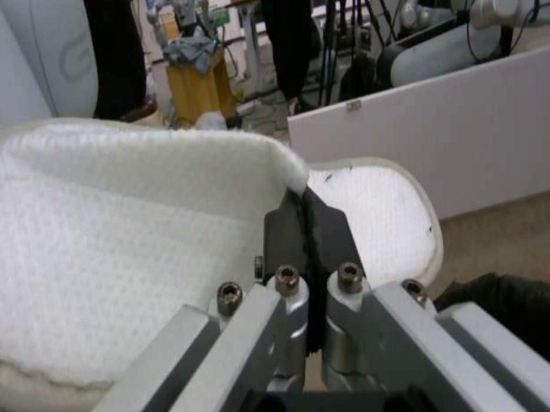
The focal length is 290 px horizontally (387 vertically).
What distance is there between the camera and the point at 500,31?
4.396 feet

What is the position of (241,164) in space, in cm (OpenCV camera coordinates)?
(-1.7, -1.6, 15.2)

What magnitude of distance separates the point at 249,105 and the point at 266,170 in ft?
9.482

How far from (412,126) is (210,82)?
1.947 metres

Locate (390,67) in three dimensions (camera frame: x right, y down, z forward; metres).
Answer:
(0.567, -0.509, 1.410)

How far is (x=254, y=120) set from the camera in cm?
262.6

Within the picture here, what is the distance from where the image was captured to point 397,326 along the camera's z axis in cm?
7.2

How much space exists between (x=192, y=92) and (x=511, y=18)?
6.979ft

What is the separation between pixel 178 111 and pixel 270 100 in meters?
0.924

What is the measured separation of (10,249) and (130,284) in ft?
0.174

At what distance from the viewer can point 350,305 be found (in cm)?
8.8

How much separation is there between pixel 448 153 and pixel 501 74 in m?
0.234

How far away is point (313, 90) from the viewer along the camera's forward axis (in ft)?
8.855

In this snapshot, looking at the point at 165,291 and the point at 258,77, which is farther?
the point at 258,77

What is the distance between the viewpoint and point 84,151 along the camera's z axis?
0.477 feet

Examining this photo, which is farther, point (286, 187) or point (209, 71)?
point (209, 71)

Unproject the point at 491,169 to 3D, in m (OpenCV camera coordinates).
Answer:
(0.774, -0.098, 1.028)

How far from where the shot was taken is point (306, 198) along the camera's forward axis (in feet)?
0.438

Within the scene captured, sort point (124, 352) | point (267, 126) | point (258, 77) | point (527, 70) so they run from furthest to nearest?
1. point (258, 77)
2. point (267, 126)
3. point (527, 70)
4. point (124, 352)

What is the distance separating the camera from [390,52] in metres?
1.429

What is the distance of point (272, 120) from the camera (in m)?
2.489

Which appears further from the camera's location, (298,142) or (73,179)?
(298,142)

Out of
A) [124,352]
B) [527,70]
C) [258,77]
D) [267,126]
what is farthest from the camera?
[258,77]
